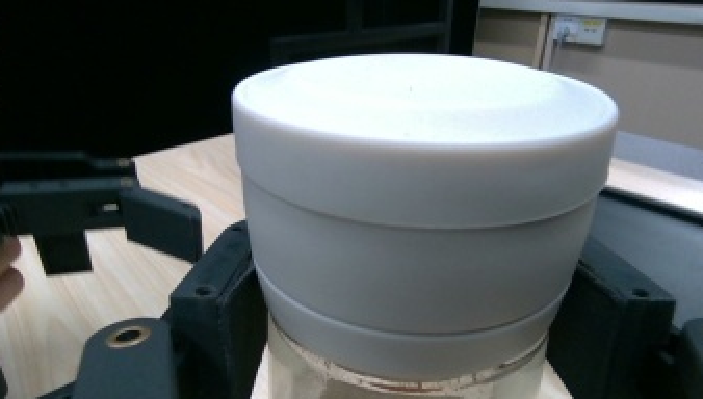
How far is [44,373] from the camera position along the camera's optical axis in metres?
0.25

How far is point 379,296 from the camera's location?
0.06m

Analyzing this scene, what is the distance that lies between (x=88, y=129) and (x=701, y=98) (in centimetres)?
174.7

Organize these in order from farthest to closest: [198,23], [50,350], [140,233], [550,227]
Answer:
[198,23], [50,350], [140,233], [550,227]

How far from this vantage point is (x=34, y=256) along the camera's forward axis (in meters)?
0.36

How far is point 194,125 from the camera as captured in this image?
1399mm

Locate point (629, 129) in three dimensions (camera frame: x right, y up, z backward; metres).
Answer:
(0.945, 0.236, -1.522)

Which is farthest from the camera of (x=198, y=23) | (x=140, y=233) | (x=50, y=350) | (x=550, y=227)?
(x=198, y=23)

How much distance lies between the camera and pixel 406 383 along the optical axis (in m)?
0.07

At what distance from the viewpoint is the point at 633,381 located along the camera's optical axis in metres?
0.07

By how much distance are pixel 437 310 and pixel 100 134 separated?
1342mm

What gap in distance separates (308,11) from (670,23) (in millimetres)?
1118

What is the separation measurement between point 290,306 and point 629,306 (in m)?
0.05

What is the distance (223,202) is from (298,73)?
1.231ft

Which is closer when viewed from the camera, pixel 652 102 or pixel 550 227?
pixel 550 227

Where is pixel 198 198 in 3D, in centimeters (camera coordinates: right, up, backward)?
(-14.9, 0.1, -44.4)

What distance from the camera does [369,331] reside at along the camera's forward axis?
63 millimetres

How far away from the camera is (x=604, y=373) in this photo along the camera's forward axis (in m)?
0.07

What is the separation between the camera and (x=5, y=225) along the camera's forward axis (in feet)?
0.63

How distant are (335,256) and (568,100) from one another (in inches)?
1.65

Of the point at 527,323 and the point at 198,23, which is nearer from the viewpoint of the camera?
the point at 527,323

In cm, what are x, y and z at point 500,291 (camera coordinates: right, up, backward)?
(2.0, -1.3, -6.1)

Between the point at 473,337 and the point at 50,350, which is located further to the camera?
the point at 50,350
